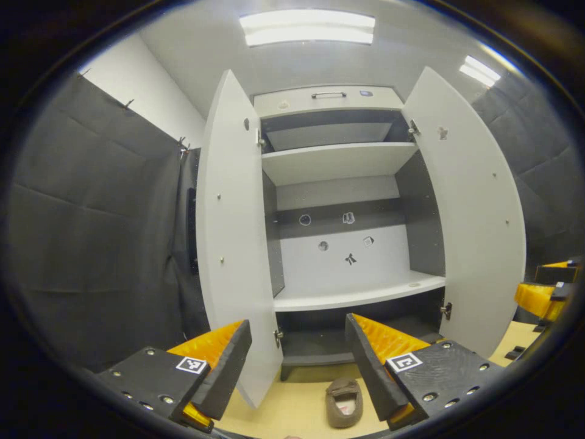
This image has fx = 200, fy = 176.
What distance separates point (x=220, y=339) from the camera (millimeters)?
About 109 mm.

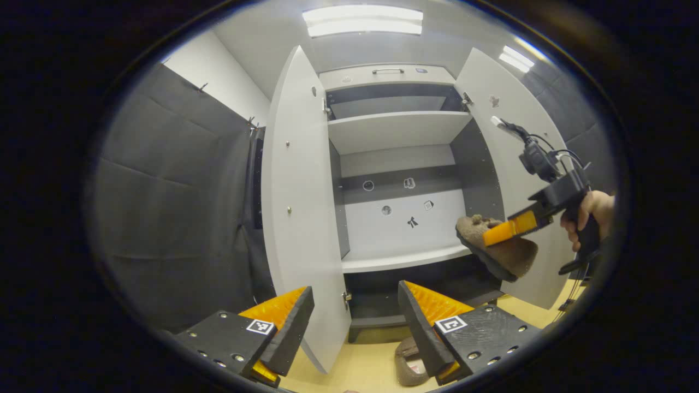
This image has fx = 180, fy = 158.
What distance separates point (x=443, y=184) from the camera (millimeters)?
About 640 mm.

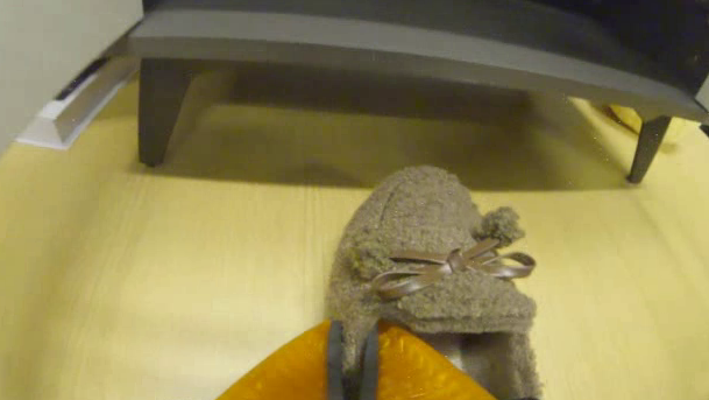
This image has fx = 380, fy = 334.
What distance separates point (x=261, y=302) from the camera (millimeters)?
About 188 mm.

